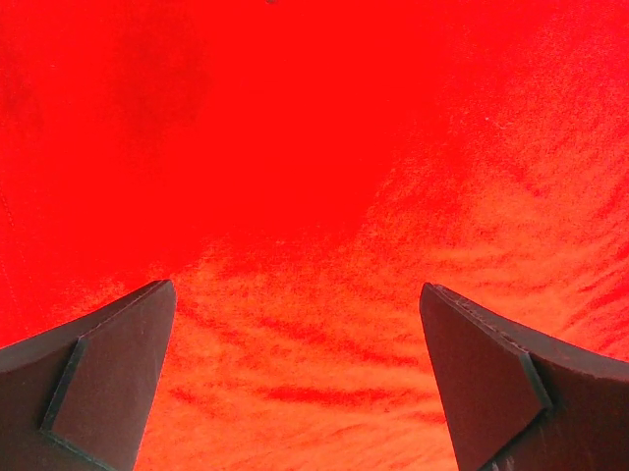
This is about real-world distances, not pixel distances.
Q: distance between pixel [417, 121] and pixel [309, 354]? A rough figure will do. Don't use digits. thirteen centimetres
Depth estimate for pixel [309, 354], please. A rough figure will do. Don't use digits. twenty-three centimetres
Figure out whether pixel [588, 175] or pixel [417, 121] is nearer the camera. pixel [417, 121]
